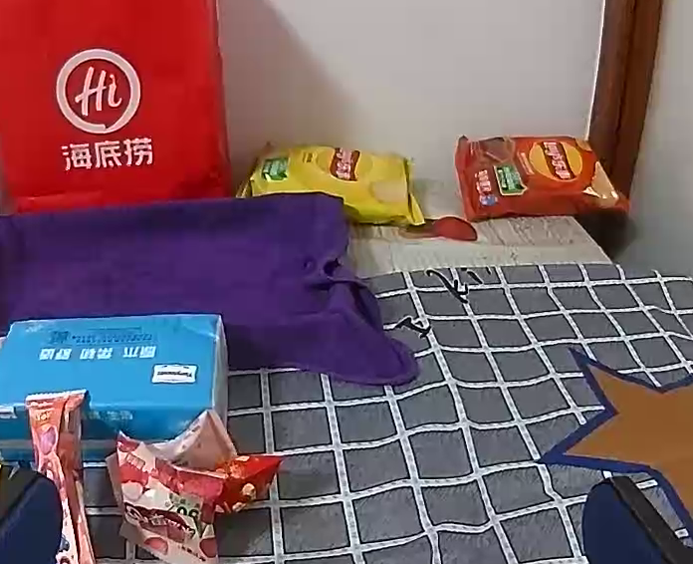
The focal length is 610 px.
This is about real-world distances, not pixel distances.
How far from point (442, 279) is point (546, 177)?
225mm

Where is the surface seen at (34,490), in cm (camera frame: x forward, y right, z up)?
(8.7, -5.1, -3.4)

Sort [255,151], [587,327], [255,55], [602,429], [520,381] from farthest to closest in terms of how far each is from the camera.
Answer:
1. [255,151]
2. [255,55]
3. [587,327]
4. [520,381]
5. [602,429]

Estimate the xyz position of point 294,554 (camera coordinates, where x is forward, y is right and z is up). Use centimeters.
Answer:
(31.4, -2.8, -15.0)

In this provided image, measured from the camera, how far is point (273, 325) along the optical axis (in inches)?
16.79

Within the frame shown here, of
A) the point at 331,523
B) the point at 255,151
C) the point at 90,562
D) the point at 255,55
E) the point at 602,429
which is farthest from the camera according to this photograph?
the point at 255,151

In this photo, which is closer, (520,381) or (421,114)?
(520,381)

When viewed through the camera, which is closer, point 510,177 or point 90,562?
point 90,562

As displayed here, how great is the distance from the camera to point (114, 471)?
0.304 m

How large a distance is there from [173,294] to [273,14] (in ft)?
1.078

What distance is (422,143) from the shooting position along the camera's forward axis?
0.728 metres

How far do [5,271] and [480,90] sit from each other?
0.563 metres

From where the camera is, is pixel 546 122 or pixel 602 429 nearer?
pixel 602 429

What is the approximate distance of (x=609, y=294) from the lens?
1.737ft

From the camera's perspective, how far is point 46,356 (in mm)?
356

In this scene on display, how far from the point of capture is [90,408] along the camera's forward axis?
331 millimetres

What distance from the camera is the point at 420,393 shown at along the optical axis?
417 mm

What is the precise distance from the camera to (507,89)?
707mm

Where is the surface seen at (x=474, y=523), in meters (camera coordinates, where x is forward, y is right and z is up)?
(0.325, 0.074, -0.137)

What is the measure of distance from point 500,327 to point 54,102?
457 millimetres

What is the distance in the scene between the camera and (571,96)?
0.723 metres

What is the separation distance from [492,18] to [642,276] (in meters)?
0.339

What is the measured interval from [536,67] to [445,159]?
0.541 ft
